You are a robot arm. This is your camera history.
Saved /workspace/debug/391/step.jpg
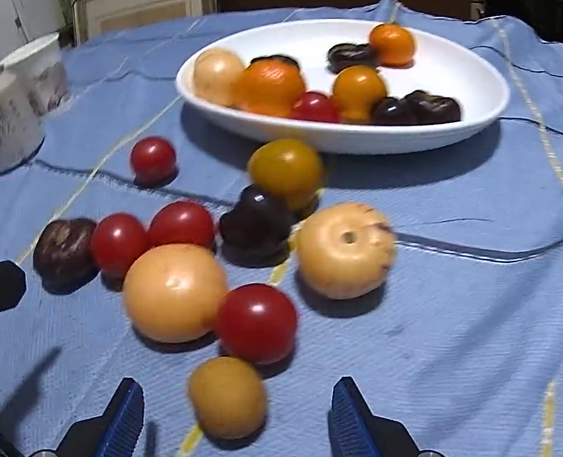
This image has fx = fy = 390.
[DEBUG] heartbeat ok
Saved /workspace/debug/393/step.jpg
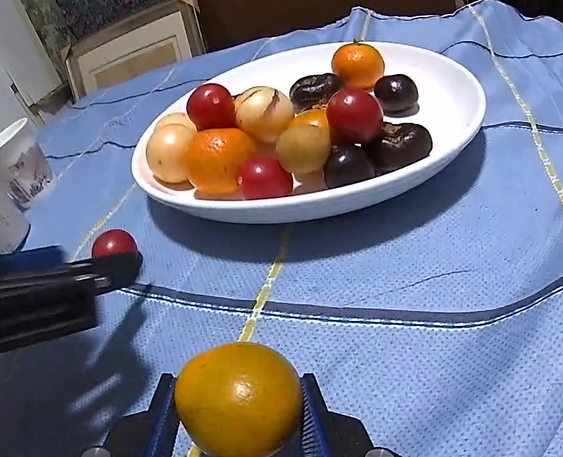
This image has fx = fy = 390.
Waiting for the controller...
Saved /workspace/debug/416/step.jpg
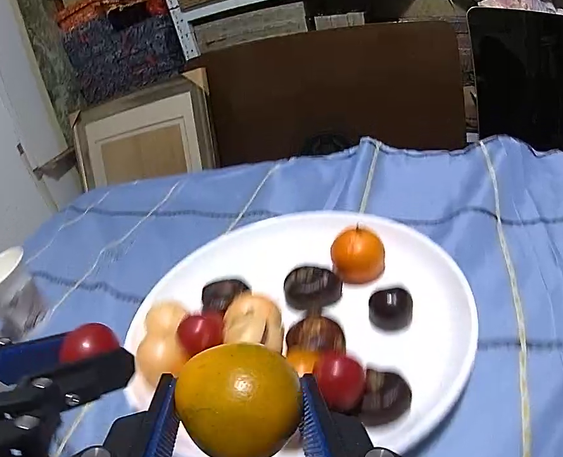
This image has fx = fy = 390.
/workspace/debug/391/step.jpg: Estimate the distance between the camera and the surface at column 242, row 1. The range from the camera to the surface at column 242, row 1 is 1177 mm.
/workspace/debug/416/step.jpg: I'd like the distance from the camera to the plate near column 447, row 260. From where the picture was taken, the plate near column 447, row 260 is about 279 mm away.
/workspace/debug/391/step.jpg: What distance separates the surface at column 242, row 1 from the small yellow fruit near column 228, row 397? Going straight from the surface at column 242, row 1 to the small yellow fruit near column 228, row 397 covers 1363 mm.
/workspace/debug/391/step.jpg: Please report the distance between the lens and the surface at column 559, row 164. From where the picture was taken, the surface at column 559, row 164 is about 227 mm away.
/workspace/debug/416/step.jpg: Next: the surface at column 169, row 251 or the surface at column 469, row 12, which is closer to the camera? Comparing the surface at column 169, row 251 and the surface at column 469, row 12, the smaller distance from the camera belongs to the surface at column 169, row 251.
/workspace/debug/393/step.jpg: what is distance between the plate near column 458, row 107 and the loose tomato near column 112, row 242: From the plate near column 458, row 107 to the loose tomato near column 112, row 242 it is 242 mm.
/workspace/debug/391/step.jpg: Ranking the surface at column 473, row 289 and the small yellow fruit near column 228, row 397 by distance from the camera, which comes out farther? Comparing the surface at column 473, row 289 with the small yellow fruit near column 228, row 397, the object at greater depth is the surface at column 473, row 289.
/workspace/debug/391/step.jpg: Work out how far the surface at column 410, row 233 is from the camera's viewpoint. The surface at column 410, row 233 has a depth from the camera of 188 mm.
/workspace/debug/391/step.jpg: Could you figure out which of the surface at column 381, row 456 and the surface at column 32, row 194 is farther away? Looking at the surface at column 381, row 456 and the surface at column 32, row 194, the one further back is the surface at column 32, row 194.
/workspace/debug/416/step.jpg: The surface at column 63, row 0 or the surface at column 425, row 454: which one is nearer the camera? Of the surface at column 63, row 0 and the surface at column 425, row 454, the lower depth value goes to the surface at column 425, row 454.
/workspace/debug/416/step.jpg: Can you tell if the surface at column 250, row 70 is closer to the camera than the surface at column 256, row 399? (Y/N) N
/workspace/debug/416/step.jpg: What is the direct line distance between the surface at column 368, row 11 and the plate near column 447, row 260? The distance separating the surface at column 368, row 11 and the plate near column 447, row 260 is roughly 1105 mm.
